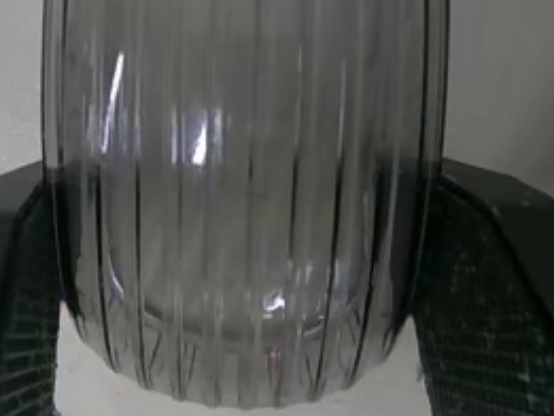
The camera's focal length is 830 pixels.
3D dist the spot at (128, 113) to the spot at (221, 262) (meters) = 0.02
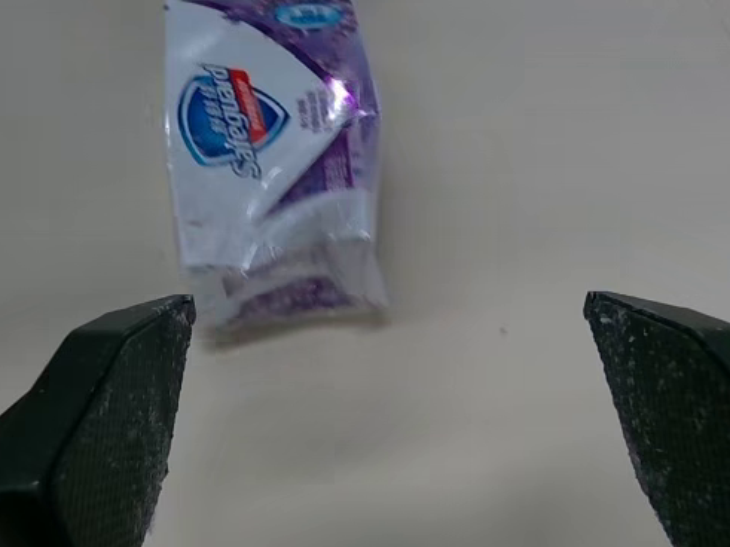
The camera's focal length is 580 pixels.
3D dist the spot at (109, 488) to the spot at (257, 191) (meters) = 0.10
